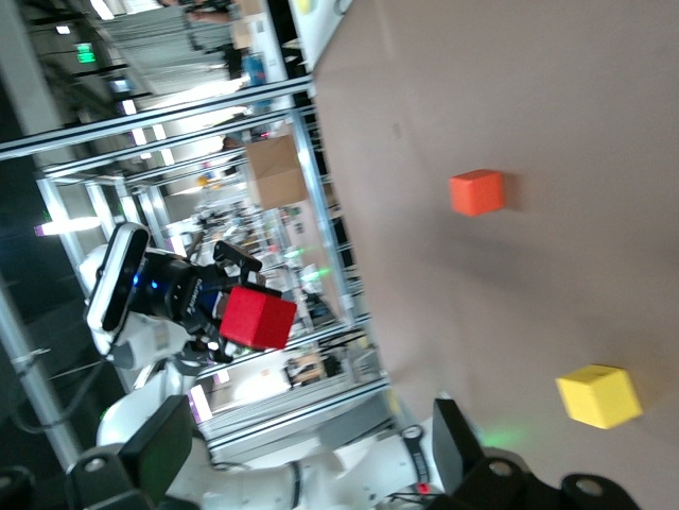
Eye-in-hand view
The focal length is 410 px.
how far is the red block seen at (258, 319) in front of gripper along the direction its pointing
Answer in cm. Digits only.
20.2
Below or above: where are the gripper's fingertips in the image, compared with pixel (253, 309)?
below
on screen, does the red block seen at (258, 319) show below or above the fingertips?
above
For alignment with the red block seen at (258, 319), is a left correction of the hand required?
yes
